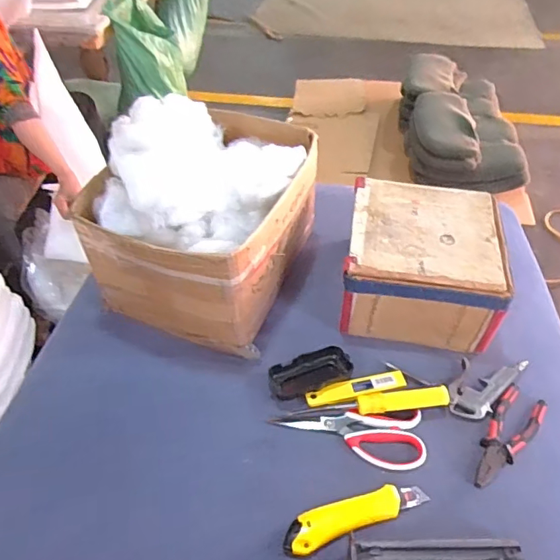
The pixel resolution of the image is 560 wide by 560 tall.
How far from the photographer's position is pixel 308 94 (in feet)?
8.378

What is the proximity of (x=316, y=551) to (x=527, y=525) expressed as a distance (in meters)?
0.236

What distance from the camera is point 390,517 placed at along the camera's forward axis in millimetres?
529

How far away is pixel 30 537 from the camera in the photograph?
1.713ft

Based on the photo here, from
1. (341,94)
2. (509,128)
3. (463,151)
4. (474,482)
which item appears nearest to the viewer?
(474,482)

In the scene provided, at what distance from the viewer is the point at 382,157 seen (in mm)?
2156

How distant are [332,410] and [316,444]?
51 millimetres

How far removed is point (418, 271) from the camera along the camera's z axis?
2.060 feet

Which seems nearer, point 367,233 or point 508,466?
point 508,466

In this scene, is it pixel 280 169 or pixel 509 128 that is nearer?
pixel 280 169

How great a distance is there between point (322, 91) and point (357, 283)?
2186 millimetres

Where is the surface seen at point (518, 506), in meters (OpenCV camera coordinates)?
(0.269, 0.255, 0.545)

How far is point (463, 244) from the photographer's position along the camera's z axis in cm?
66.5

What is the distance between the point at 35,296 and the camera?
1464 millimetres

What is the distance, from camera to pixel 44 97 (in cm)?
133.1

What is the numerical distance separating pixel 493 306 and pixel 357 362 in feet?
0.621

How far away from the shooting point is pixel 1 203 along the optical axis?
53.62 inches

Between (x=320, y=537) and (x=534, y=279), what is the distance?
21.03 inches

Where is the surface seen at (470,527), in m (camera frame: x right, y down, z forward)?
(0.209, 0.272, 0.532)

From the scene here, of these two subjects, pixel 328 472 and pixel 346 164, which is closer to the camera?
pixel 328 472

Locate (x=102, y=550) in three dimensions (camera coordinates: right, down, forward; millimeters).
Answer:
(-194, 295, 528)

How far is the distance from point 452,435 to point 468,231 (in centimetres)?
27.9

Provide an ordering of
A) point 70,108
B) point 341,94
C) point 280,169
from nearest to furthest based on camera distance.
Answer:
point 280,169
point 70,108
point 341,94
